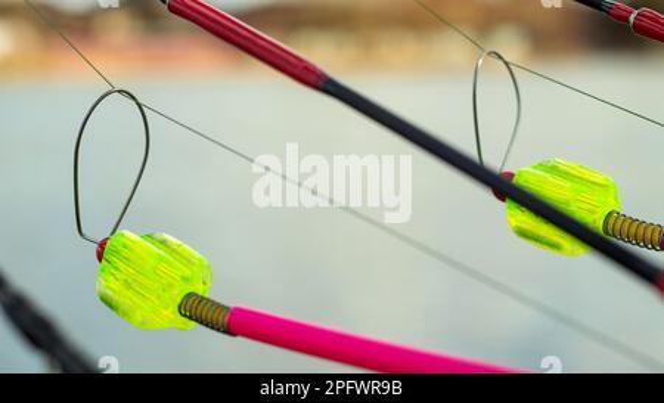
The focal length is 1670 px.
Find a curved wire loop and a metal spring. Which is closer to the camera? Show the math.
Curved wire loop: at (78, 154), depth ≈ 49.0 cm
Metal spring: at (205, 312), depth ≈ 41.4 cm
Comparison: 41.4 < 49.0
Closer to the camera: metal spring
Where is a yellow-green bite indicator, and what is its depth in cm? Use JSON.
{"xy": [565, 198], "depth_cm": 48.0}
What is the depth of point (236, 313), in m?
0.393
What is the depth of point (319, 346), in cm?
38.1
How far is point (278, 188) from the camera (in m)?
0.545
